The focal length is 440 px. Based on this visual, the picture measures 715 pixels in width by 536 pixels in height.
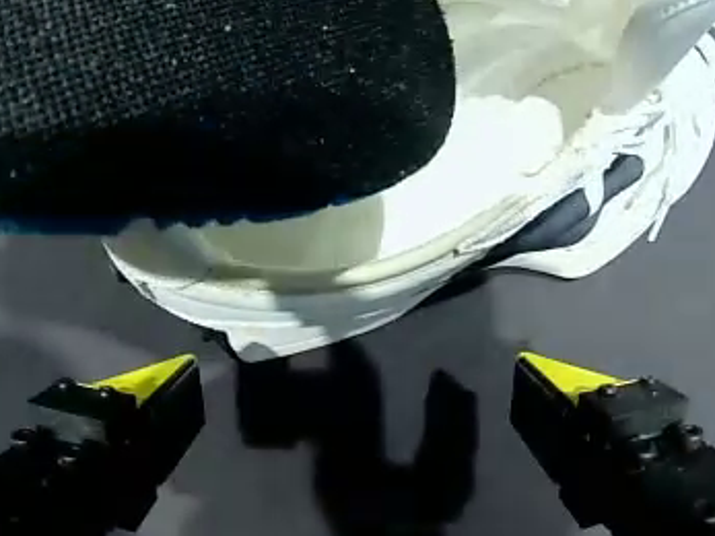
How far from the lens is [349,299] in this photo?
0.11 meters

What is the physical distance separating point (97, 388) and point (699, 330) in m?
0.27

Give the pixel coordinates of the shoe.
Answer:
[596, 104]

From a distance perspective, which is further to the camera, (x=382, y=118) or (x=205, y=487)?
(x=205, y=487)

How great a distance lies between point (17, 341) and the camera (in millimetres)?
181

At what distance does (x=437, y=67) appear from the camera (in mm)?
78

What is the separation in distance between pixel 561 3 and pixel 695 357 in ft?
0.65

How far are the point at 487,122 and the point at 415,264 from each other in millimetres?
118

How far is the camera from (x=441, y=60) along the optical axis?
8.0cm

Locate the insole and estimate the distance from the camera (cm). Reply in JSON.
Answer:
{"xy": [60, 1], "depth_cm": 3.3}

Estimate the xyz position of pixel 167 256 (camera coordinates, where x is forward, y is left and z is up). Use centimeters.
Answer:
(9.1, 4.2, 0.2)

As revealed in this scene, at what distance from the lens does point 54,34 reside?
0.03 meters

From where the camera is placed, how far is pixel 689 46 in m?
0.07

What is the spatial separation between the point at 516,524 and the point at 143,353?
0.622ft

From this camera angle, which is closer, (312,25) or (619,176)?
(312,25)

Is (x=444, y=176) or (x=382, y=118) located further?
(x=444, y=176)

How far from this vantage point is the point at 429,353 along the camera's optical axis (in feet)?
0.61

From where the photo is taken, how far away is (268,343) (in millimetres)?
177

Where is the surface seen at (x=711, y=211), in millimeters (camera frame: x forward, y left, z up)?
(201, -217, 25)
